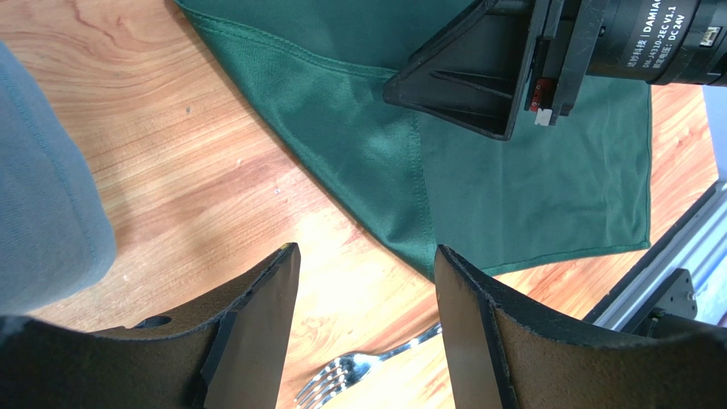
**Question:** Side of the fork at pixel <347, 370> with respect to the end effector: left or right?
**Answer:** left

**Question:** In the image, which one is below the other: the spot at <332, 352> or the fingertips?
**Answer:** the spot at <332, 352>

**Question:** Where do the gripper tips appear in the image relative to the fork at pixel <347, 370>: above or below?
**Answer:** above

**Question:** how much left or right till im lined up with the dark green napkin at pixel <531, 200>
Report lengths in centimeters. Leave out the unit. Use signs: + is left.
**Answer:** -14.3

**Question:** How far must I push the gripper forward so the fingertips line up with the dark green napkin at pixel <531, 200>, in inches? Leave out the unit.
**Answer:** 5.2

